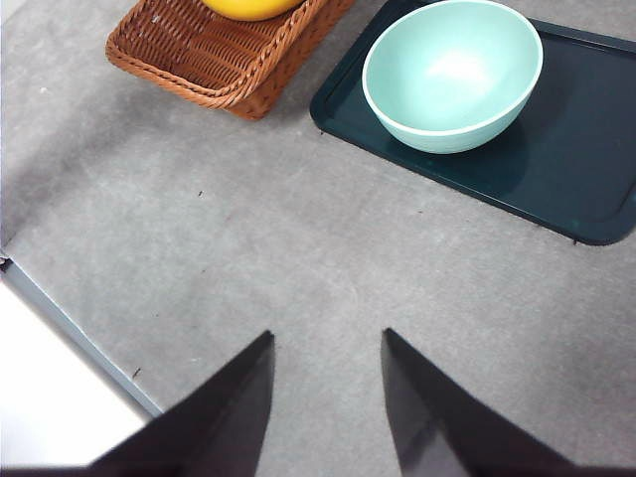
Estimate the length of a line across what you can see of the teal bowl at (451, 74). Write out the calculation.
True size ≈ 12.1 cm
Edges: (382, 124), (527, 20)
Size in the image = √((527 − 382)² + (124 − 20)²) = 178 px
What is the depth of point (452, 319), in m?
0.298
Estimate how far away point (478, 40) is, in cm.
34.9
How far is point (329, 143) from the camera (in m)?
0.389
